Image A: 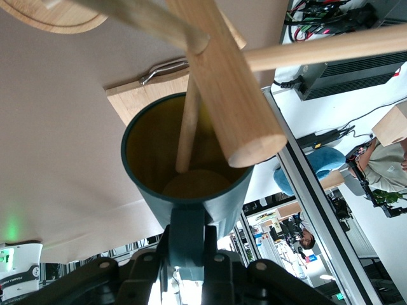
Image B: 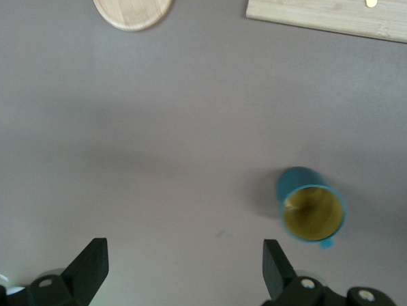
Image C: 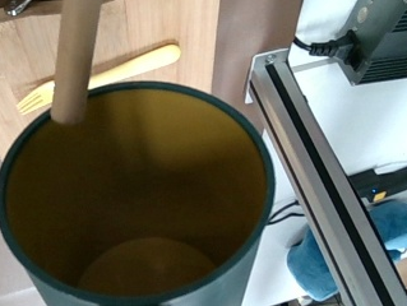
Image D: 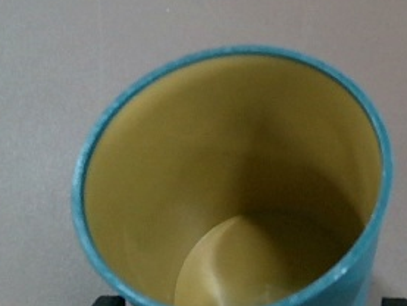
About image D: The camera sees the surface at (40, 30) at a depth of 346 mm.
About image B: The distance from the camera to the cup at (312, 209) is 412 mm.
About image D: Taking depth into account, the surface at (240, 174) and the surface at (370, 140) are 77 mm apart.
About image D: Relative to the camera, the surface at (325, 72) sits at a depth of 159 mm.
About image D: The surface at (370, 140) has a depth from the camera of 152 mm.
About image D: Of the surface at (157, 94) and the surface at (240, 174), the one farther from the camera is the surface at (240, 174).
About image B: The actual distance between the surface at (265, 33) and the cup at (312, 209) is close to 278 mm.
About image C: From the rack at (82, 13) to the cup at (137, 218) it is 100 mm.
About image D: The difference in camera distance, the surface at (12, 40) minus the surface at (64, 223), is 80 mm.
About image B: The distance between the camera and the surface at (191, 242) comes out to 496 mm.
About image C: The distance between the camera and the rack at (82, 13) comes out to 130 mm.
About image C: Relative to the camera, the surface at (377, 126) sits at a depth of 796 mm.
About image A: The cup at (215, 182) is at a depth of 216 mm.
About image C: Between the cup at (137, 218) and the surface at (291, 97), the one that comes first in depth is the cup at (137, 218).
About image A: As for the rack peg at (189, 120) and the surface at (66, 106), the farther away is the surface at (66, 106).
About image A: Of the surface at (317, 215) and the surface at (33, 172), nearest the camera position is the surface at (317, 215).
